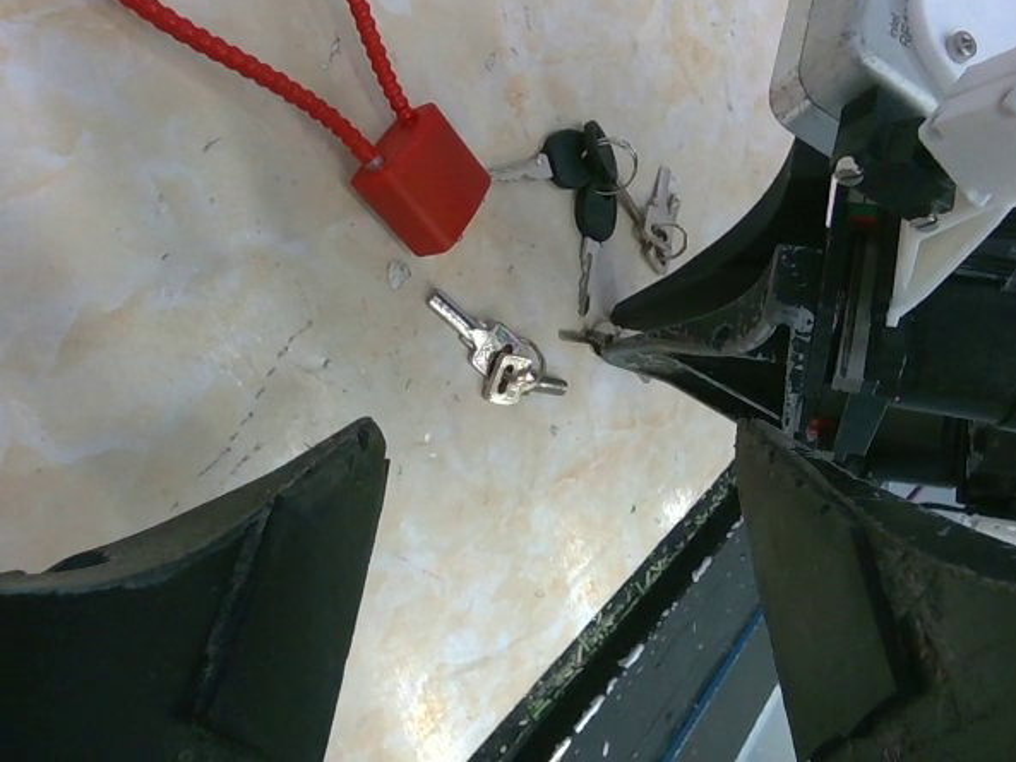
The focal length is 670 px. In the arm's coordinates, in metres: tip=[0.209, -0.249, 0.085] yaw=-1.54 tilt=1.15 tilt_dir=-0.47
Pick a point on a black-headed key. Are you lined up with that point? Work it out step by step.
Black-headed key: pixel (595, 209)
Where the gripper would land, going straight down: (380, 426)
Gap right in the picture ≈ 0.091 m
Gap up in the picture ≈ 0.082 m
Picture right, in the arm's axes = (cos(yaw), sin(yaw)) = (cos(-1.54), sin(-1.54)) = (0.031, -1.000)
Picture up, in the arm's axes = (-sin(yaw), cos(yaw)) = (1.000, 0.031)
Move = gap right × picture right + gap up × picture up = 0.091 × (0.031, -1.000) + 0.082 × (1.000, 0.031) = (0.085, -0.088) m
Target = tip + move = (0.209, -0.249) + (0.085, -0.088) = (0.294, -0.337) m
Distance to move = √(0.085² + (-0.088)²) = 0.122 m
Lined up (within 0.02 m)? 0.122 ≥ 0.02, so no
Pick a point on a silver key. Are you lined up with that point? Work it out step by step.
Silver key: pixel (526, 170)
Where the gripper would land, going straight down: (380, 426)
Gap right in the picture ≈ 0.055 m
Gap up in the picture ≈ 0.090 m
Picture right, in the arm's axes = (cos(yaw), sin(yaw)) = (cos(-1.54), sin(-1.54)) = (0.031, -1.000)
Picture up, in the arm's axes = (-sin(yaw), cos(yaw)) = (1.000, 0.031)
Move = gap right × picture right + gap up × picture up = 0.055 × (0.031, -1.000) + 0.090 × (1.000, 0.031) = (0.092, -0.052) m
Target = tip + move = (0.209, -0.249) + (0.092, -0.052) = (0.301, -0.301) m
Distance to move = √(0.092² + (-0.052)²) = 0.106 m
Lined up (within 0.02 m)? 0.106 ≥ 0.02, so no
